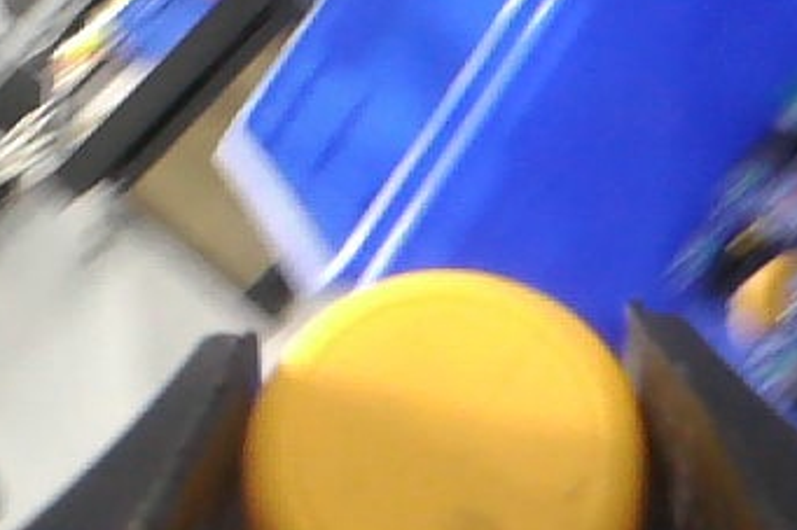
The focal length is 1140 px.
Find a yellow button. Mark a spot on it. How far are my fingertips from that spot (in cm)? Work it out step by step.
Where the fingertips would meet: pixel (443, 407), depth ≈ 11.7 cm
Yellow button: pixel (445, 449), depth ≈ 9.9 cm
Ahead = object depth − fingertip depth = 9.9 − 11.7 = -1.8 cm
Right of the fingertips ≈ 0.0 cm
Down from the fingertips ≈ -0.1 cm
Straight-line distance = √(ahead² + right² + down²) = √((-1.8)² + 0.0² + (-0.1)²) = 1.8 cm
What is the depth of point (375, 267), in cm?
56.2
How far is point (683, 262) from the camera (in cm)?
60.2
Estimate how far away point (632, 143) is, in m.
0.59
